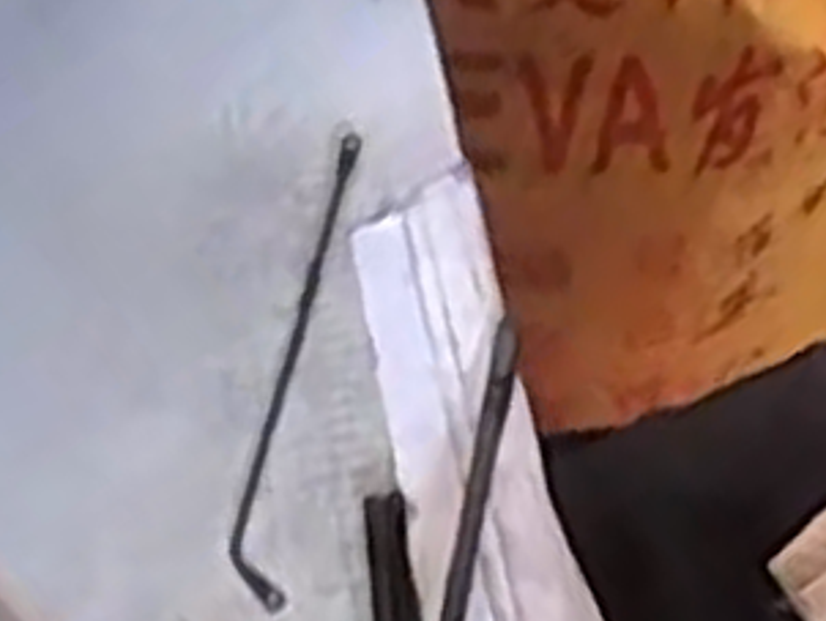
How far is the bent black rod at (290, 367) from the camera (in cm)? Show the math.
Opposite edges: (338, 136), (260, 607)
Real size: about 7.6 cm
Apparent size = sqrt((338 - 260)^2 + (607 - 136)^2) = 477 px
Focal length: about 1850 px
Distance = focal length * real size / apparent size = 1850 * 7.6 / 477 = 29.5 cm
